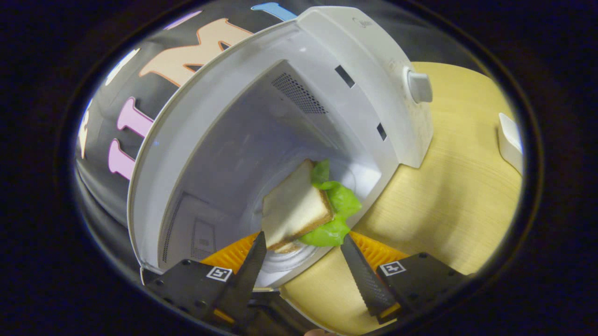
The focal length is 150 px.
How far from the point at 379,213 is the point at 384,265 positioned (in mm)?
133

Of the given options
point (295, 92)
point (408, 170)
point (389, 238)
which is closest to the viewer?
point (295, 92)

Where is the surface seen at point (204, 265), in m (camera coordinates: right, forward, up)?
(-0.058, 0.060, -0.065)

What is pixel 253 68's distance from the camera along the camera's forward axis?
68mm

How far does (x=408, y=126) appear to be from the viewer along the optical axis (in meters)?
0.117

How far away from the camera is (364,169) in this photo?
0.193 m

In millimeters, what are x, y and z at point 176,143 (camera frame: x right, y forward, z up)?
(-75, 66, 19)

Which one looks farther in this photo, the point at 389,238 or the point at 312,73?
the point at 389,238

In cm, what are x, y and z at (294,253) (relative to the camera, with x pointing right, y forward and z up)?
(-0.6, 17.4, -12.6)

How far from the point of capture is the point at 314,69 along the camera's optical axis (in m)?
0.087

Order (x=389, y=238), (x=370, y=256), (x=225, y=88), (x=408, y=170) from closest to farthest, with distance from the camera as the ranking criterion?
(x=225, y=88) < (x=370, y=256) < (x=389, y=238) < (x=408, y=170)

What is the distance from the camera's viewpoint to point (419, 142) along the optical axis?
136 millimetres

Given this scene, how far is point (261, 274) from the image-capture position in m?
0.170

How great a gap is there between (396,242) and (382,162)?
4.73 inches

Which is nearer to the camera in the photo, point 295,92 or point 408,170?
point 295,92

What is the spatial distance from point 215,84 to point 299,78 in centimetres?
6.4

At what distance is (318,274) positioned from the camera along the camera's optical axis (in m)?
0.175

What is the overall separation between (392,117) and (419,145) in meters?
0.063

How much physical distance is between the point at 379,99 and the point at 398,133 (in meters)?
0.055

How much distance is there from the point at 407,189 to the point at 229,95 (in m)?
0.233

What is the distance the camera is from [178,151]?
0.230 feet

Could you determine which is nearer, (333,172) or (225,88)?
(225,88)

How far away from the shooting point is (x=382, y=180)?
0.589ft
